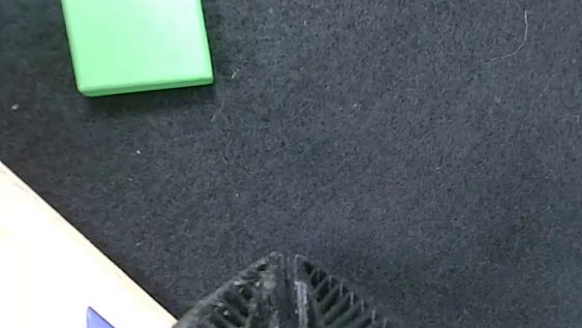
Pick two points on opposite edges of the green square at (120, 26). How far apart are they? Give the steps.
Actual span ~ 3.6 cm
Edges: (66, 32), (204, 18)
Apparent span = sqrt((204 - 66)**2 + (32 - 18)**2) = 139 px
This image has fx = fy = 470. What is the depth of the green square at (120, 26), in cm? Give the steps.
Distance = focal length * actual span / apparent span = 470 * 3.6 / 139 = 12.2 cm
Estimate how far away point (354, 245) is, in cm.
15.5
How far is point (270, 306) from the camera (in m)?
0.12
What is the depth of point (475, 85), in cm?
16.2
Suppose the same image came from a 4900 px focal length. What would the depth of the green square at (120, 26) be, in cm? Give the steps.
Distance = focal length * actual span / apparent span = 4900 * 3.6 / 139 = 126.9 cm
